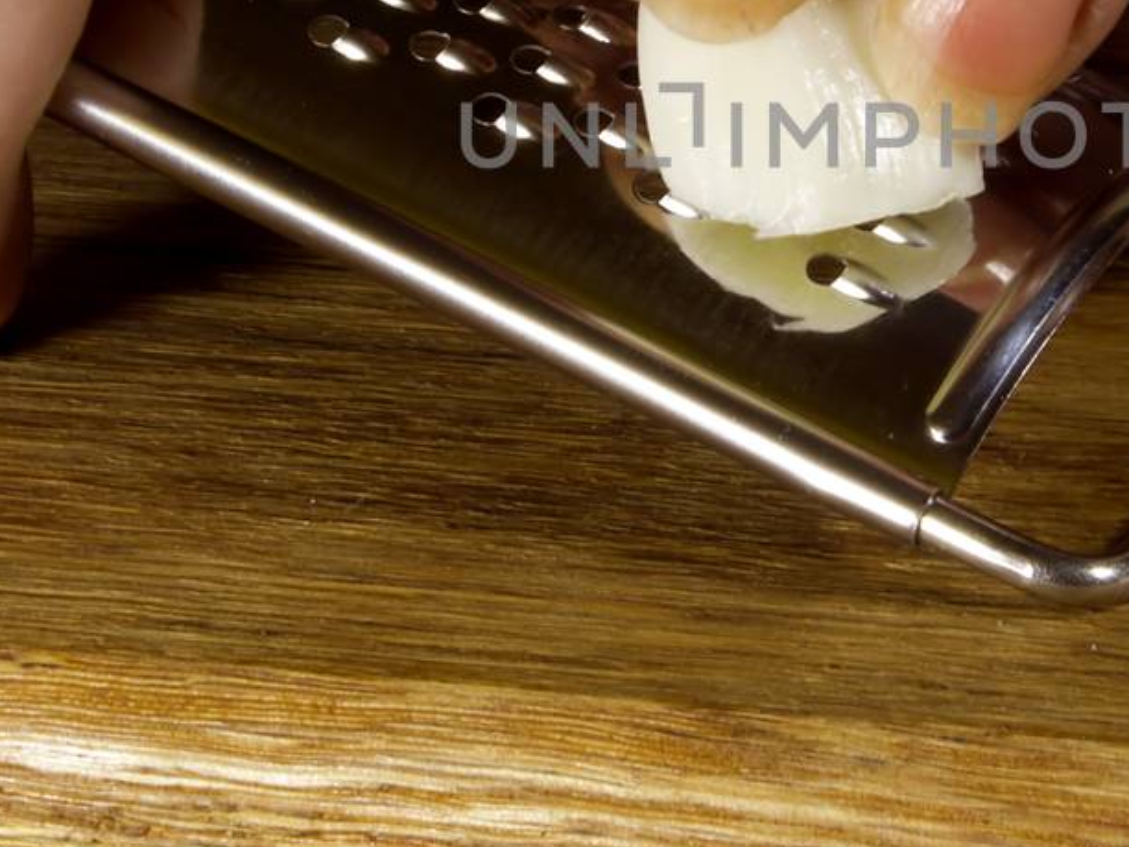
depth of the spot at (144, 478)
230 mm
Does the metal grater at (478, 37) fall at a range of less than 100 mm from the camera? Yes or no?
No
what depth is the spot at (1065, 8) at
208 mm
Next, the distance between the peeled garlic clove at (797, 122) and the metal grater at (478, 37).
34 mm
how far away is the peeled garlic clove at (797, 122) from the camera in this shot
217 mm
